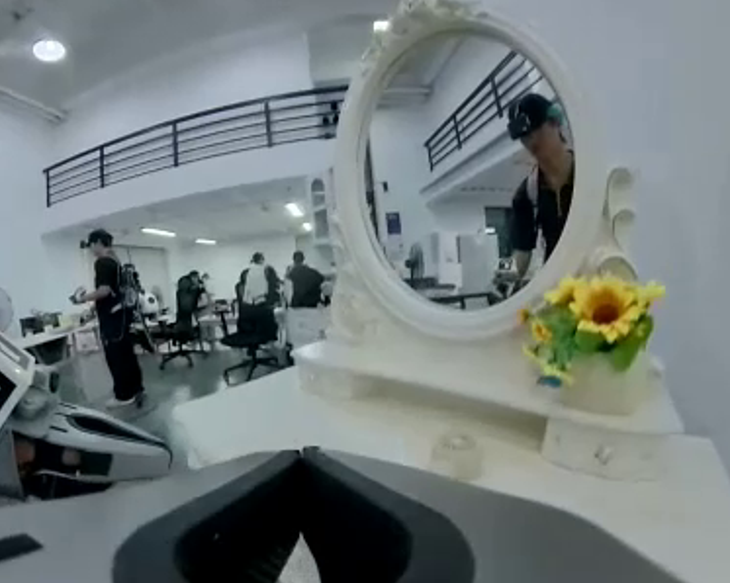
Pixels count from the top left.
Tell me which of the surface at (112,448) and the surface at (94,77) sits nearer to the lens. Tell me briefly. The surface at (112,448) is nearer.
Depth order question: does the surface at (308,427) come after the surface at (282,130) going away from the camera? no
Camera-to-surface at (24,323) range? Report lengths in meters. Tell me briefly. Depth: 2.56 metres.
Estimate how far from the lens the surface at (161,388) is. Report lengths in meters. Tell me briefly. The depth is 2.44 metres.
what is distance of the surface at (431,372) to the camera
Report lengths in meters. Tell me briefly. About 0.53 metres from the camera.
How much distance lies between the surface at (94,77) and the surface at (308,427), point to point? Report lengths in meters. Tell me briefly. Close to 6.78 metres.
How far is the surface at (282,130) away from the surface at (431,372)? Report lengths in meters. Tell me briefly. I'd say 4.30 metres.
